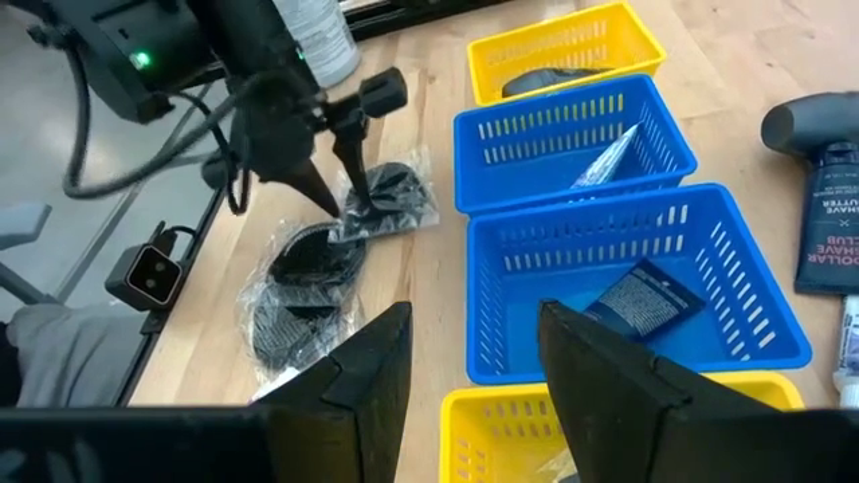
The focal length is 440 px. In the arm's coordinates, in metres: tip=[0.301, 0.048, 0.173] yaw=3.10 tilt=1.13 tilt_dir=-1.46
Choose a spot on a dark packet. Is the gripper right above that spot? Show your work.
Dark packet: at (648, 302)
Going straight down, the gripper lands: below the picture
Gap right in the picture ≈ 0.078 m
Gap up in the picture ≈ 0.091 m
Picture right, in the arm's axes = (cos(yaw), sin(yaw)) = (cos(3.10), sin(3.10)) = (-0.999, 0.042)
Picture up, in the arm's axes = (-sin(yaw), cos(yaw)) = (-0.042, -0.999)
Move = gap right × picture right + gap up × picture up = 0.078 × (-0.999, 0.042) + 0.091 × (-0.042, -0.999) = (-0.082, -0.088) m
New position = tip + move = (0.301, 0.048) + (-0.082, -0.088) = (0.219, -0.040) m
Length of the move = √((-0.082)² + (-0.088)²) = 0.120 m
Lined up (within 0.02 m)? 0.120 ≥ 0.02, so no
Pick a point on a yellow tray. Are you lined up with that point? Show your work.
Yellow tray: at (597, 38)
Going straight down, the gripper lands: below the picture
Gap right in the picture ≈ 0.120 m
Gap up in the picture ≈ 0.374 m
Picture right, in the arm's axes = (cos(yaw), sin(yaw)) = (cos(3.10), sin(3.10)) = (-0.999, 0.042)
Picture up, in the arm's axes = (-sin(yaw), cos(yaw)) = (-0.042, -0.999)
Move = gap right × picture right + gap up × picture up = 0.120 × (-0.999, 0.042) + 0.374 × (-0.042, -0.999) = (-0.136, -0.369) m
New position = tip + move = (0.301, 0.048) + (-0.136, -0.369) = (0.165, -0.321) m
Length of the move = √((-0.136)² + (-0.369)²) = 0.393 m
Lined up (within 0.02 m)? 0.393 ≥ 0.02, so no
